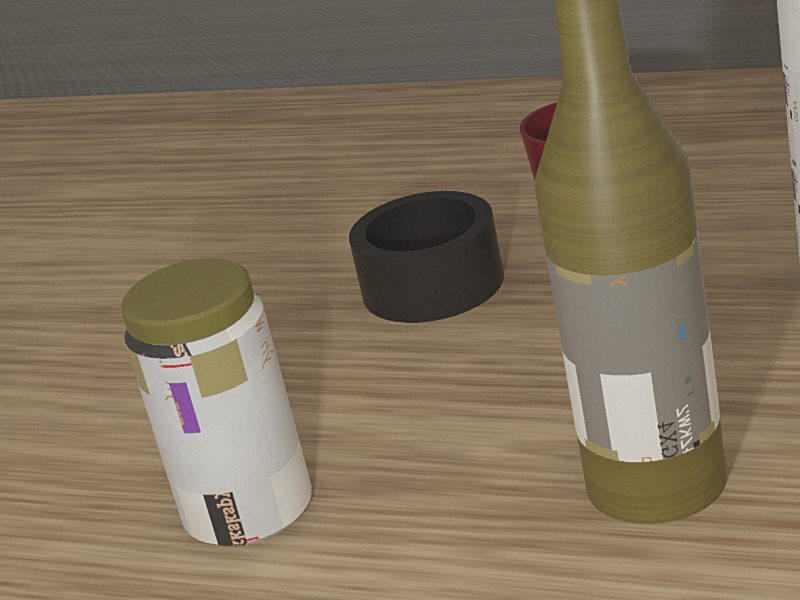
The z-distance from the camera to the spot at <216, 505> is 89.9 centimetres.
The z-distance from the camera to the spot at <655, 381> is 82.3 centimetres.
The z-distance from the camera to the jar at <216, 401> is 86.8 centimetres.
